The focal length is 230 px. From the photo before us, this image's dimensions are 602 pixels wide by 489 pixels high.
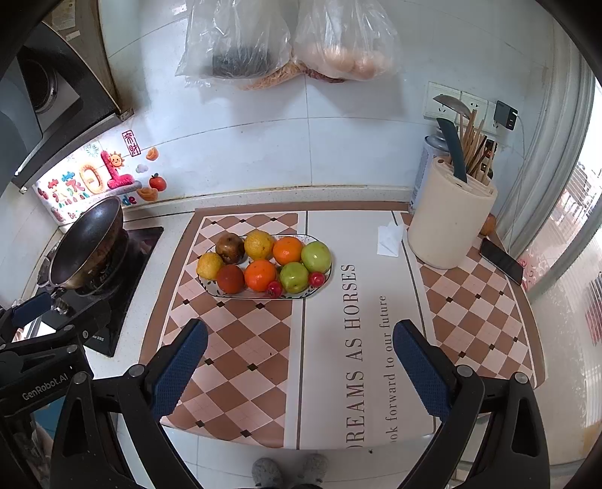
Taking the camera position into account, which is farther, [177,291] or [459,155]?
[177,291]

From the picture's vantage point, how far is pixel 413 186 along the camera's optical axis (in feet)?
1.86

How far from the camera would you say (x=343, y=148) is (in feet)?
1.64

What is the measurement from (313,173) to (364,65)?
317 millimetres

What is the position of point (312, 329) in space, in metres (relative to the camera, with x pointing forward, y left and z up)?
(0.401, -0.023, -0.130)

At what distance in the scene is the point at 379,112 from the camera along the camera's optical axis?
0.42m

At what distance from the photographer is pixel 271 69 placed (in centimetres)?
30.5

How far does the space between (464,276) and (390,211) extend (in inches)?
10.19

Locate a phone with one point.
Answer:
[501,260]

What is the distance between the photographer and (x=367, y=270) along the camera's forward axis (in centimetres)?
46.9

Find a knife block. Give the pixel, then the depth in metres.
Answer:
(450, 222), 0.367 metres

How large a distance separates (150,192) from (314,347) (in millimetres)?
638

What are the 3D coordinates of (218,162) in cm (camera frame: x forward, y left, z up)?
(53.3, 20.7, 23.8)

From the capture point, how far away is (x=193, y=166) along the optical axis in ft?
1.76

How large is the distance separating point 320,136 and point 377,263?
1.019ft

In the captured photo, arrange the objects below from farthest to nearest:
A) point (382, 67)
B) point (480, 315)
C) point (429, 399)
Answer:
point (480, 315)
point (382, 67)
point (429, 399)

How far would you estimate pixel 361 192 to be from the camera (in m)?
0.59

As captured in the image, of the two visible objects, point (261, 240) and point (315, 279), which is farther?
point (261, 240)

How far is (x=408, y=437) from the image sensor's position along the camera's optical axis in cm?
26.0
